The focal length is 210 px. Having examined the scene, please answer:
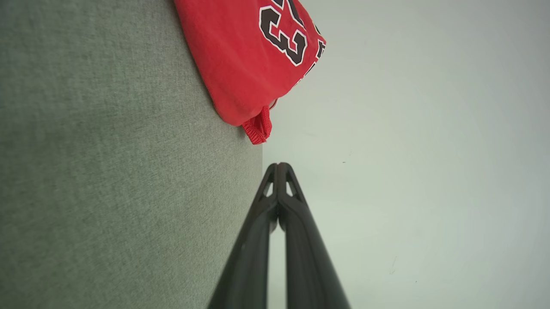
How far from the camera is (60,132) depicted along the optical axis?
0.091 metres

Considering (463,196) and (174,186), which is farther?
(463,196)

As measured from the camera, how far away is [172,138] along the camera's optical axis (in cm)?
16.0

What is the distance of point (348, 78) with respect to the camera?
0.463m

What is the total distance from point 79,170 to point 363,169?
1.739 ft

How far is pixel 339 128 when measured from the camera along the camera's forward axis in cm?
50.0

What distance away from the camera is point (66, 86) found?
90 millimetres

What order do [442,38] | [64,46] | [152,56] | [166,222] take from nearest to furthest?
[64,46] → [152,56] → [166,222] → [442,38]

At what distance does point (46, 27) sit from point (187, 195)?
0.143 m

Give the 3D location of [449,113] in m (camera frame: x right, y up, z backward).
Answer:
(0.393, 0.078, -0.454)

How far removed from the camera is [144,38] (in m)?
0.126

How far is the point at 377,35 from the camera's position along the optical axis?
0.429m

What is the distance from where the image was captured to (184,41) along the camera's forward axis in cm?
16.5

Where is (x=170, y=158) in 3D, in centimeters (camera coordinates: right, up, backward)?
(-7.9, -0.7, -16.1)

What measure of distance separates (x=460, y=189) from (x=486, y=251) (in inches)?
8.45

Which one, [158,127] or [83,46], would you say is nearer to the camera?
[83,46]

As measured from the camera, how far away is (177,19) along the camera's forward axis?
155 mm

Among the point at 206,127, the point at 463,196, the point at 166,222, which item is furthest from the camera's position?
the point at 463,196

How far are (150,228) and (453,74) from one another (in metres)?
0.592

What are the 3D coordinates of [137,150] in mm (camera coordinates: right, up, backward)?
(-85, -1, -132)

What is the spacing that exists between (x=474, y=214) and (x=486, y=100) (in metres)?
0.280

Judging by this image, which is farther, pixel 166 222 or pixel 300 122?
pixel 300 122

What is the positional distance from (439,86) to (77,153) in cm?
58.9
